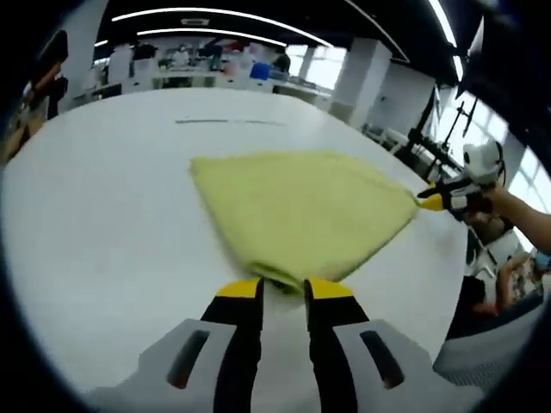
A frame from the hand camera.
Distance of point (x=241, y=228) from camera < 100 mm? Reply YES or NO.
NO
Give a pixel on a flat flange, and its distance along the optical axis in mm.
I don't see the flat flange anywhere in the frame.
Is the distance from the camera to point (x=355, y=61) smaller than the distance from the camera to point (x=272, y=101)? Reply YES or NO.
NO
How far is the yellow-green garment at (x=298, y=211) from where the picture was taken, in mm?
about 204 mm
